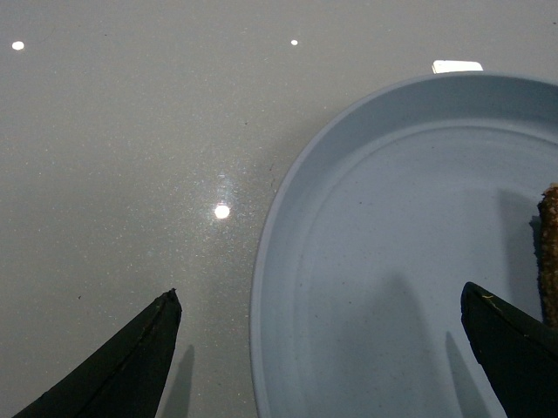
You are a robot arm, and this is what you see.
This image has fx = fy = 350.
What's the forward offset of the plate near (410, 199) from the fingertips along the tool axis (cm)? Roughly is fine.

About 5 centimeters

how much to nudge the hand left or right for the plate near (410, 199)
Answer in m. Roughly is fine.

Right: 0.04 meters

